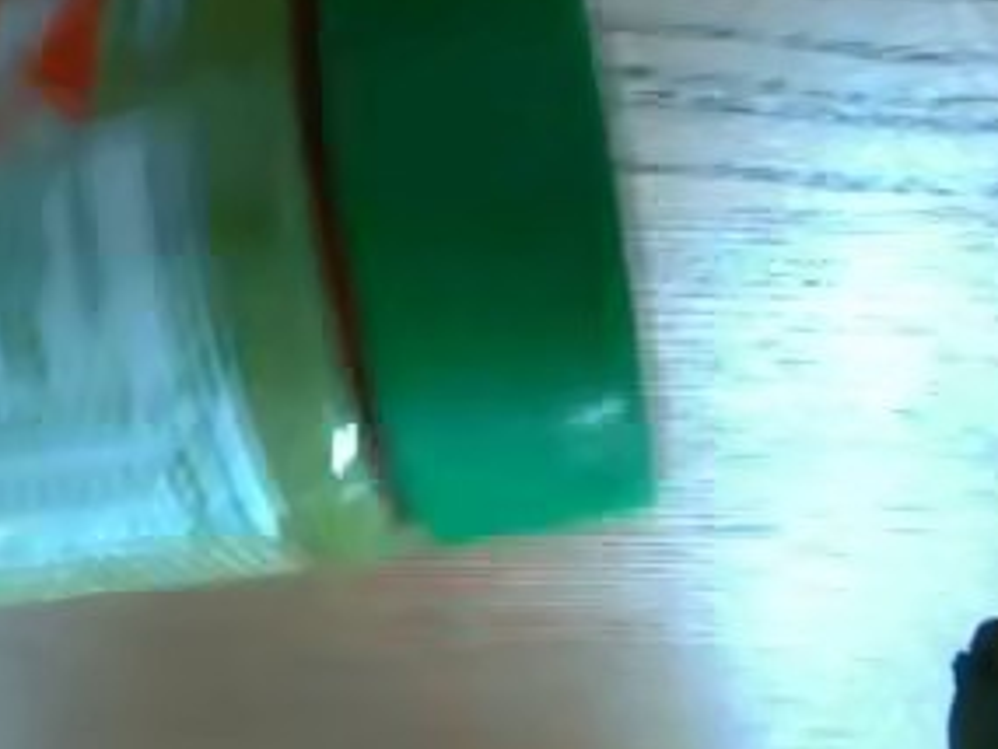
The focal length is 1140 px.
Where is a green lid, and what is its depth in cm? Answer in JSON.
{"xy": [463, 215], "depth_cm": 9.2}
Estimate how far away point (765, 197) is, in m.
0.155
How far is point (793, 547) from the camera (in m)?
0.199
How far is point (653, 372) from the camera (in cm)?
17.6
